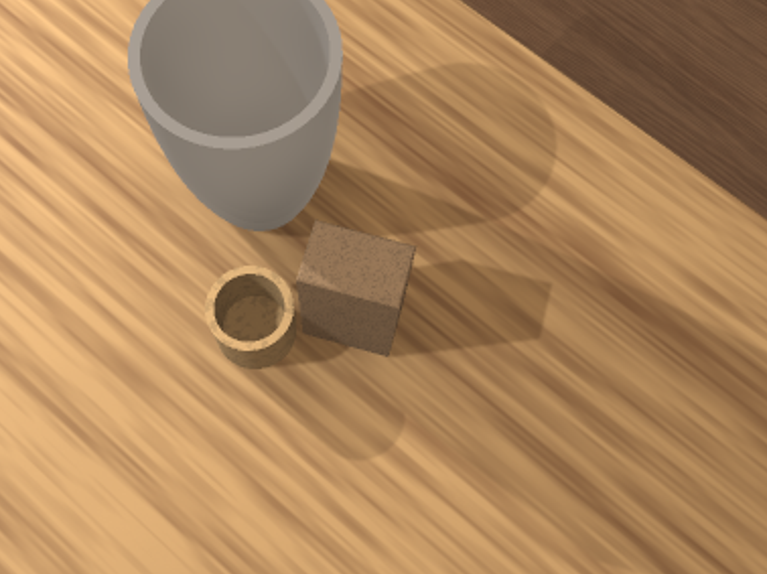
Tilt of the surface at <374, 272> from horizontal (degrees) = 0
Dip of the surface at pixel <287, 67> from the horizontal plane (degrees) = 84
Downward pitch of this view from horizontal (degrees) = 72
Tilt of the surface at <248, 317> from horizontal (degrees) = 0
